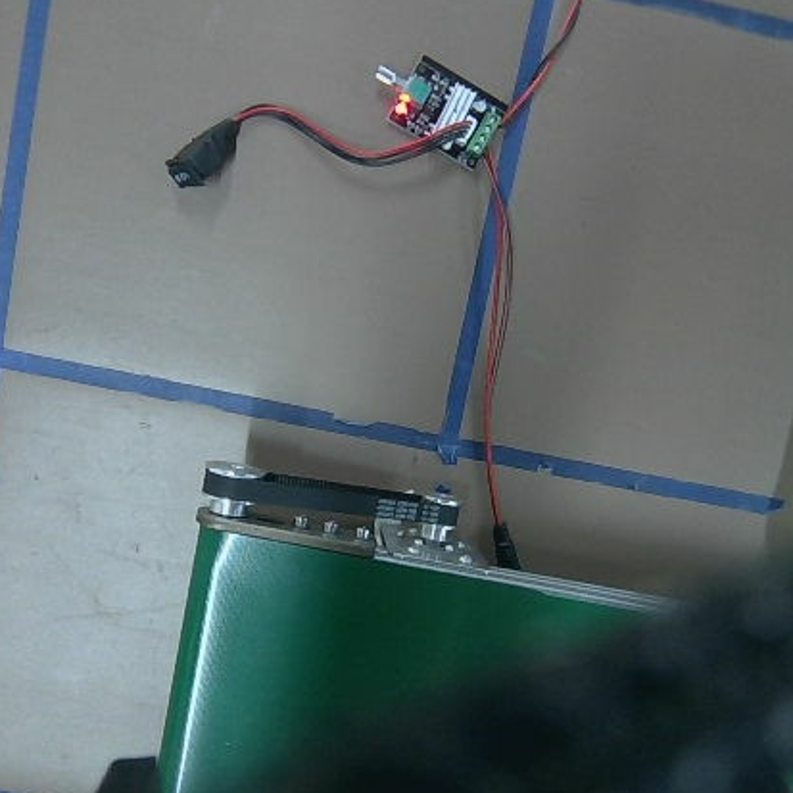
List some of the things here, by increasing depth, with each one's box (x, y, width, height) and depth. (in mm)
black power connector: [165, 119, 75, 69]; 429 mm
small circuit board: [376, 56, 131, 113]; 436 mm
black power connector: [493, 522, 29, 48]; 473 mm

